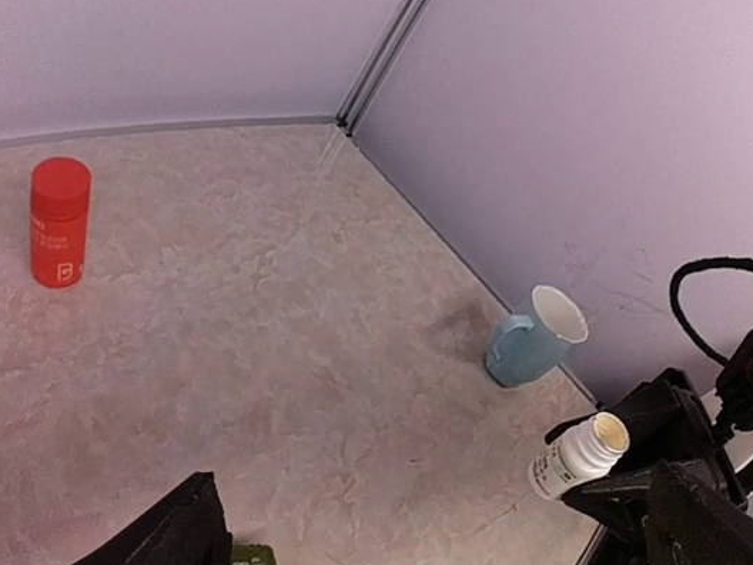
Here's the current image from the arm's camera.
real length of the pale blue mug near 534,338: 5.1in
sensor-to-orange bottle near 62,180 distance: 12.3in
distance from the orange bottle near 62,180 to the small white bottle near 585,452: 15.5in
